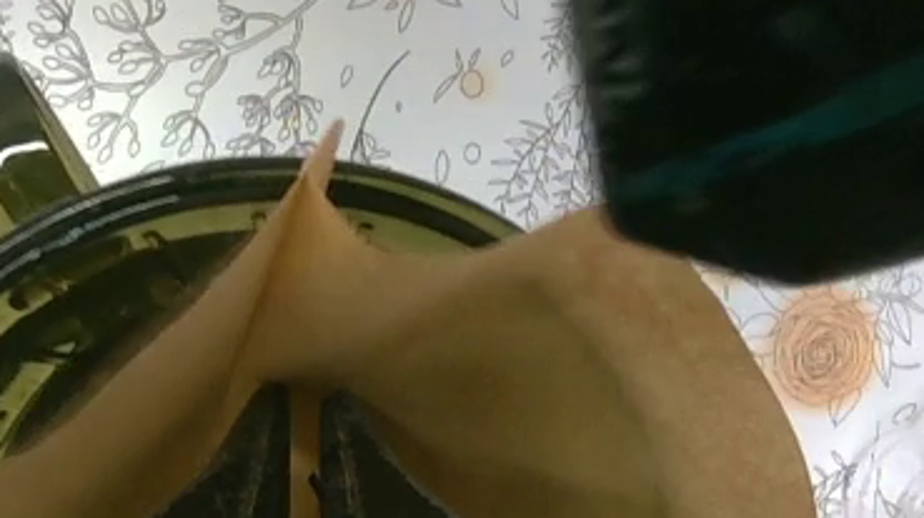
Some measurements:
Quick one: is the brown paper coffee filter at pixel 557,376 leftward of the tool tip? nope
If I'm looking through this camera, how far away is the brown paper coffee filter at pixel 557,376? 0.118 meters
